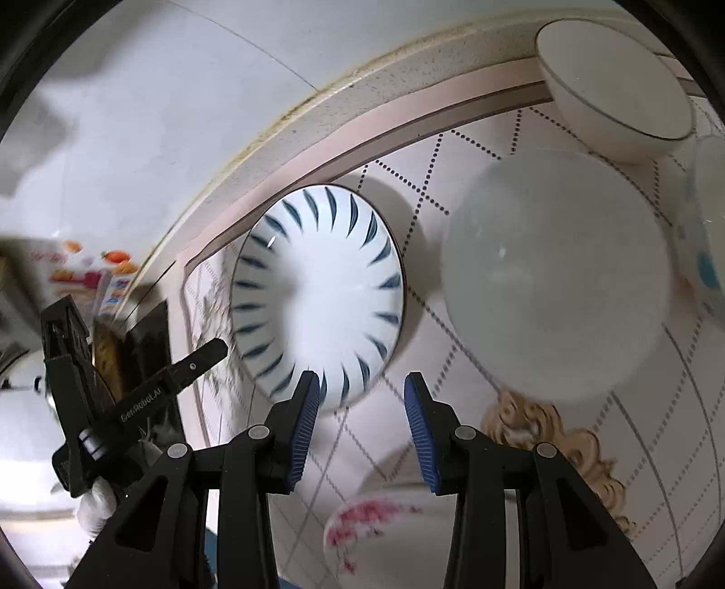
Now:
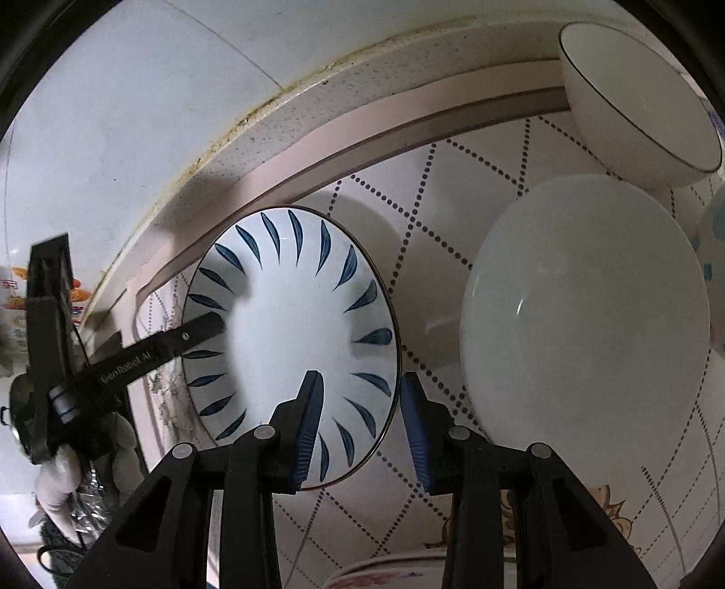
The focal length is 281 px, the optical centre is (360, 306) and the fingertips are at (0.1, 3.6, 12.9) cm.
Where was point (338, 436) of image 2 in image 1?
[358, 368]
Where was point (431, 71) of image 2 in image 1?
[438, 73]
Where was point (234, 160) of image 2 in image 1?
[279, 148]
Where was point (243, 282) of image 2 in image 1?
[287, 246]
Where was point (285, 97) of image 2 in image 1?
[320, 97]
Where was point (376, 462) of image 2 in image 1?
[385, 391]
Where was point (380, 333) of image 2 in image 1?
[392, 280]
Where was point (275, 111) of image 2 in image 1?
[312, 109]
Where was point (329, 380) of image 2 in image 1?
[353, 318]
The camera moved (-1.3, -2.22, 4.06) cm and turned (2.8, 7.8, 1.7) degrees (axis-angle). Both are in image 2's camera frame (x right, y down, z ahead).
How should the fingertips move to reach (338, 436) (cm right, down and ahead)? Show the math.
Same point in image 1: (358, 368)
Lens distortion: too large to triangulate
Estimated depth: about 15.5 cm
Right of the camera: about -1.3 cm
Down from the camera: about 7.8 cm
From the fingertips = (right, down, depth) - fingertips = (-1.3, 7.8, 15.5) - (0.1, 3.6, 12.9) = (-1.4, 4.2, 2.6) cm
Would closing now pinch that exact spot? no
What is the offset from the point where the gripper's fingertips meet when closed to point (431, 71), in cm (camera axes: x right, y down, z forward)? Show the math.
Same point in image 1: (438, 73)
Lens distortion: too large to triangulate
Estimated depth: about 14.0 cm
Right of the camera: about 4.9 cm
Down from the camera: about -16.4 cm
From the fingertips = (right, down, depth) - fingertips = (4.9, -16.4, 14.0) - (0.1, 3.6, 12.9) = (4.8, -20.0, 1.1) cm
Would closing now pinch that exact spot? no
